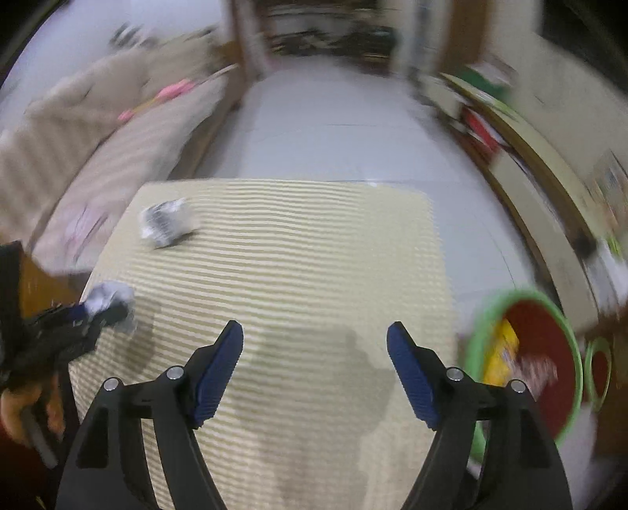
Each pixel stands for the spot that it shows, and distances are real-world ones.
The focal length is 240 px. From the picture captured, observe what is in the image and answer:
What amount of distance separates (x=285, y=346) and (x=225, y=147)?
1.337 meters

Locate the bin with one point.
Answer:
(526,352)

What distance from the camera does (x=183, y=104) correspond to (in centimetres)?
79.9

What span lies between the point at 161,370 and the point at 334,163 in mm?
1117

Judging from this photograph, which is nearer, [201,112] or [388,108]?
[201,112]

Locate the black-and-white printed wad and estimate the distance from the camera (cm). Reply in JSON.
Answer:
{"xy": [167, 221], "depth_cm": 28.0}

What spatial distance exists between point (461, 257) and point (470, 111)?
975 millimetres

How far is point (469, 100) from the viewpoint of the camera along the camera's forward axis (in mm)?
1006

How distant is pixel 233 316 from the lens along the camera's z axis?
24.9 centimetres

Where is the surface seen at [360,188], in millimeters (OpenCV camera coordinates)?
(70, -116, 350)

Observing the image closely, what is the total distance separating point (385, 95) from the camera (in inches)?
66.92

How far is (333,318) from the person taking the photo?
24.8cm

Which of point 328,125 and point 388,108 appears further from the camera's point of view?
point 388,108

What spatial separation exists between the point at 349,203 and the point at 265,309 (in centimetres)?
18.8

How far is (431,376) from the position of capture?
7.2 cm

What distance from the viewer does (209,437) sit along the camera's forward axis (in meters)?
0.179

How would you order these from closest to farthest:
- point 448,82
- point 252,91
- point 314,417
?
point 314,417 → point 448,82 → point 252,91

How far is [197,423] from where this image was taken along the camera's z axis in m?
0.058

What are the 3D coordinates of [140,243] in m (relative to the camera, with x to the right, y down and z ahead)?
(-0.270, -0.034, 0.304)
